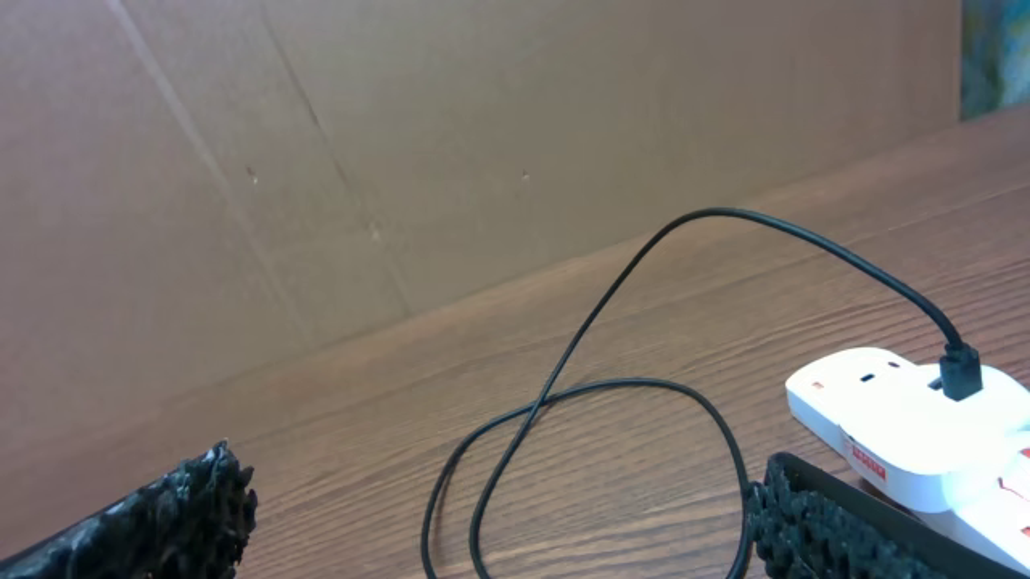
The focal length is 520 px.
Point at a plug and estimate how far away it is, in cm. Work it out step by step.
Location: (959, 361)
Opposite edges: (961, 344), (961, 399)
Size in pixels = 399 - 344 = 55 px
Actual size ~ 2.4 cm
Distance = focal length * actual size / size in pixels = 520 * 2.4 / 55 = 22.7 cm
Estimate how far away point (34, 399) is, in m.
0.71
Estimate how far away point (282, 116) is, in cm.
56.7
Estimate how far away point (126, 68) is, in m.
0.55
